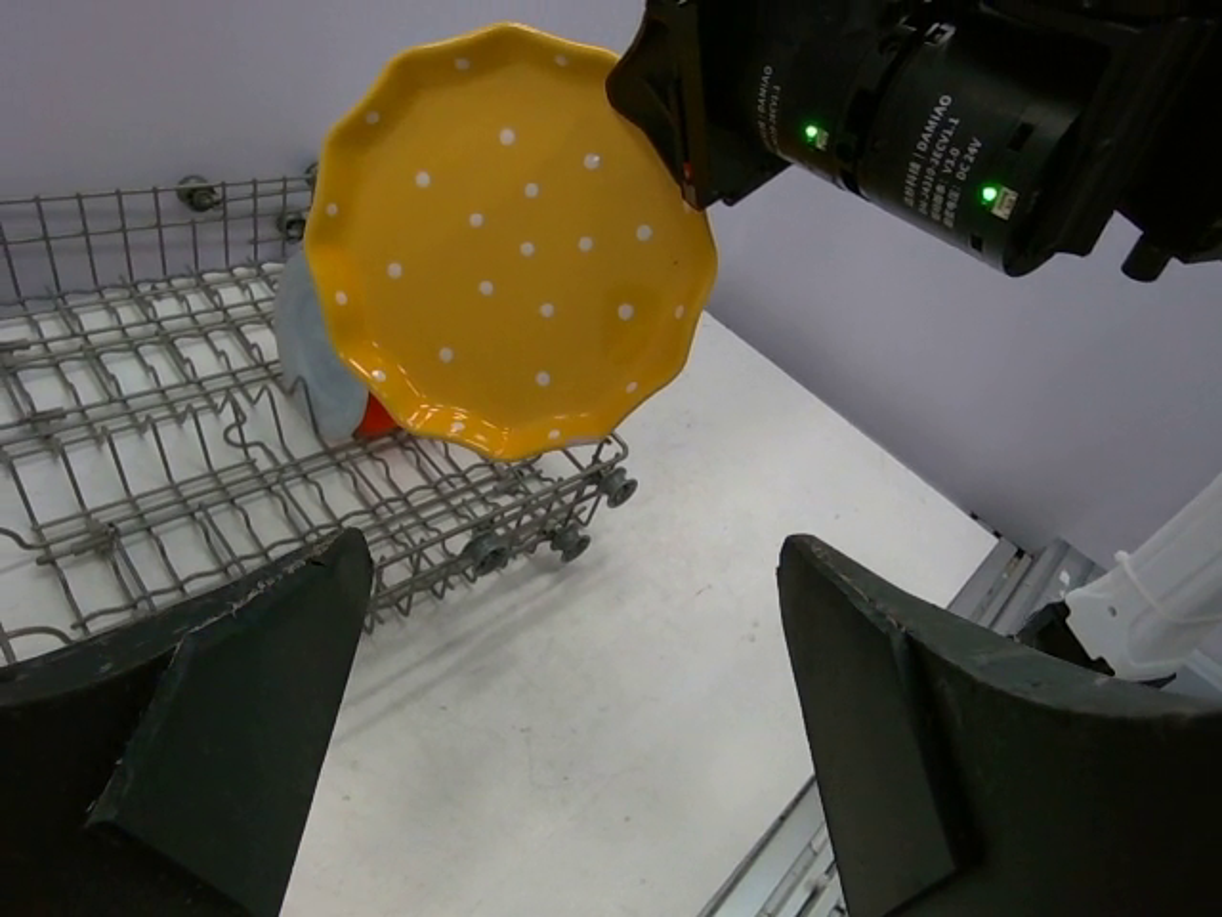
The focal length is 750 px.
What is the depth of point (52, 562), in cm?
48.4
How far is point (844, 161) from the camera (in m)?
0.217
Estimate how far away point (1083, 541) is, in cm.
79.3
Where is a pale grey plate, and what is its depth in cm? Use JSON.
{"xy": [310, 354], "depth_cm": 60.2}
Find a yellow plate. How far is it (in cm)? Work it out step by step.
Position in the image: (506, 239)
Edge pixels: (394, 58), (606, 434)
Span in the image = sqrt((606 - 394)^2 + (434 - 58)^2) = 432 px
Actual span: about 19.7 cm
Distance from the camera = focal length * actual span / span in the image = 750 * 19.7 / 432 = 34.2 cm
